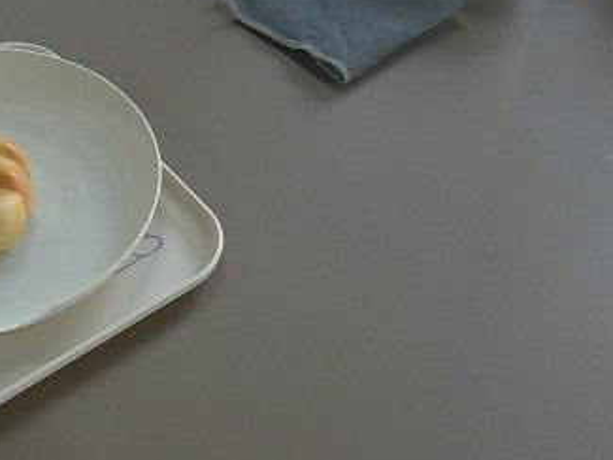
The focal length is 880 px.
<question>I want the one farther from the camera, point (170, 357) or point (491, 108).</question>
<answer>point (491, 108)</answer>
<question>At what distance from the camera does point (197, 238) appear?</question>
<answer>~48.9 cm</answer>
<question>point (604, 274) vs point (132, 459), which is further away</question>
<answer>point (604, 274)</answer>
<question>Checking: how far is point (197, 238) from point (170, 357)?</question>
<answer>~7.6 cm</answer>
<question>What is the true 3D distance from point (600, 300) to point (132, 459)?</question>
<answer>~27.3 cm</answer>
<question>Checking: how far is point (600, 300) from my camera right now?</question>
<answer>~49.8 cm</answer>
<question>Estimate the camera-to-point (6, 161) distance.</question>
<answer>~47.1 cm</answer>
